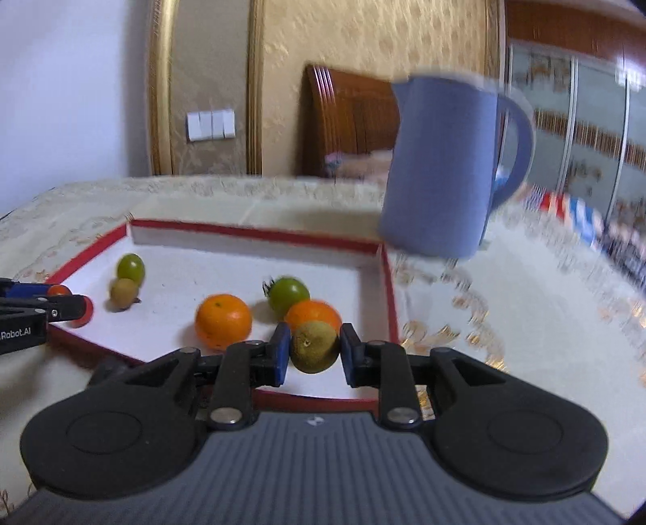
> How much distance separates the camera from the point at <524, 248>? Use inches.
15.7 inches
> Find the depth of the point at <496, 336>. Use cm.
23.2 centimeters
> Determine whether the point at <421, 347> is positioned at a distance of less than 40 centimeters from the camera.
Yes
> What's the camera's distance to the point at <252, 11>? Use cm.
79.0 centimeters
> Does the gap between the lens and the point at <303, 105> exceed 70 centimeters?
Yes
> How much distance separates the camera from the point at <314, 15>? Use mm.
981 millimeters
